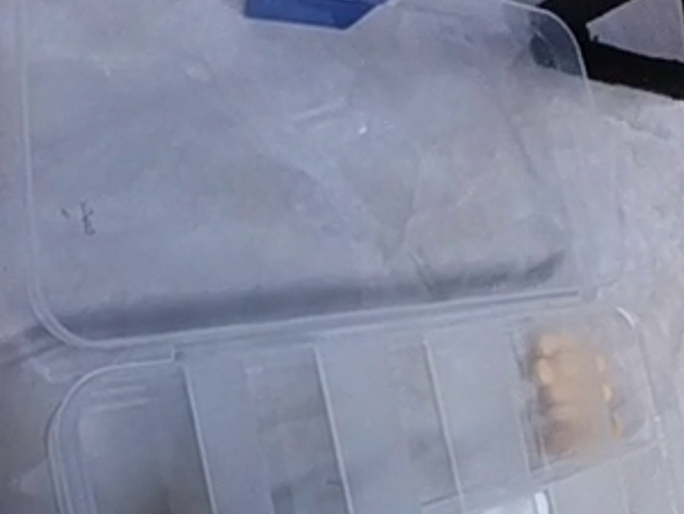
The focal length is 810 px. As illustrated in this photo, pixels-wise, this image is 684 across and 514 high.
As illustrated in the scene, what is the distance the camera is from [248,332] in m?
0.136

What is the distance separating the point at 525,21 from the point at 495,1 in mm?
11

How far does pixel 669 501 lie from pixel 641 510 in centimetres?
1.2

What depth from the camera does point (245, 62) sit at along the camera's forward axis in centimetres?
15.3

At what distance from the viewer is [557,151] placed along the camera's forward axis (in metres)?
0.199

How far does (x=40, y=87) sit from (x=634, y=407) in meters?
0.151

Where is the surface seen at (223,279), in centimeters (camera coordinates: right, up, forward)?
(-2.0, -0.4, 13.7)

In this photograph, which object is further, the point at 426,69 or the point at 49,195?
the point at 426,69

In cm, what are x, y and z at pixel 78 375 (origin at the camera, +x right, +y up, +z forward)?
(-4.0, -1.8, 11.8)

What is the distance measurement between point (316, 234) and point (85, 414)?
5.5 cm

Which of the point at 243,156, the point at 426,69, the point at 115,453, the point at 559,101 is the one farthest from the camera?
the point at 559,101

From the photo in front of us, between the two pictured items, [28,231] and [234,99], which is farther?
[234,99]

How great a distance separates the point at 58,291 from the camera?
0.395ft

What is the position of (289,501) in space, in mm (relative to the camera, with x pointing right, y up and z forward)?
(-9, -41, 131)

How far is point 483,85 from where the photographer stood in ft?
0.627

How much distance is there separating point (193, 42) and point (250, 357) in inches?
2.39

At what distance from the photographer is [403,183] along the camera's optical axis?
0.166 metres

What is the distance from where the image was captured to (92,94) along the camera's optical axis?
0.133 metres

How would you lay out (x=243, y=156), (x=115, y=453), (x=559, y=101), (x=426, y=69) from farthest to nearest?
(x=559, y=101), (x=426, y=69), (x=243, y=156), (x=115, y=453)

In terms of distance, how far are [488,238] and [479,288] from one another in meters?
0.013

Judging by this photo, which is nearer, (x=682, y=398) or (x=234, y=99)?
(x=234, y=99)

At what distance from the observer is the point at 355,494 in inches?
5.44

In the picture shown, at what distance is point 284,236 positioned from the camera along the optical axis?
14.6cm
